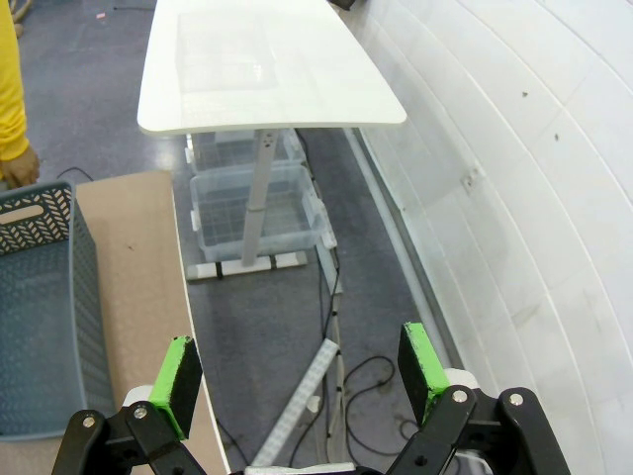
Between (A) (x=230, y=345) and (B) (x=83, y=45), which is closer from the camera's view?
(A) (x=230, y=345)

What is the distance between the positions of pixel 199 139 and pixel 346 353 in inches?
47.52

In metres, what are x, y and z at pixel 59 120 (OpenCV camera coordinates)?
(-1.507, -0.734, 1.635)

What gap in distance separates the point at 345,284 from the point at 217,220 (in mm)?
613

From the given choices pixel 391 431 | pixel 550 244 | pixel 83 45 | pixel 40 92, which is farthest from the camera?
pixel 83 45

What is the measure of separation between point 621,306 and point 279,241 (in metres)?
1.258

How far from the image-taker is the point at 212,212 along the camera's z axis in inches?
58.89

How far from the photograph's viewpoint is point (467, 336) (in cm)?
134.4

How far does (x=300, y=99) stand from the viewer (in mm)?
731

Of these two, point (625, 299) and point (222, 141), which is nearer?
point (625, 299)

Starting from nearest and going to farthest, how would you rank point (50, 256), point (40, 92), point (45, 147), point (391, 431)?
point (50, 256) < point (391, 431) < point (45, 147) < point (40, 92)

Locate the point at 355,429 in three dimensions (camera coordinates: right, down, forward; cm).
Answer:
(14.6, 69.2, 122.4)

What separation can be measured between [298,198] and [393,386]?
0.954 meters

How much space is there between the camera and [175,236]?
50.3 centimetres

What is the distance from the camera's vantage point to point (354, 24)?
1803mm

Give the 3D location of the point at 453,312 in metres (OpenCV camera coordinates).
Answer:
(0.574, 0.280, 1.418)

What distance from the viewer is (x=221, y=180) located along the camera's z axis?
150.3cm

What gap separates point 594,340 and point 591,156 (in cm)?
51.5

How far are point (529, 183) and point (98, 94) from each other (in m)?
2.286

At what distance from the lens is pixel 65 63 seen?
189.5 cm

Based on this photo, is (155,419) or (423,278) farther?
(423,278)

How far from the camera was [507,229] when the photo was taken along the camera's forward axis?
3.573ft

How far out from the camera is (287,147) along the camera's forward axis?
1.799m
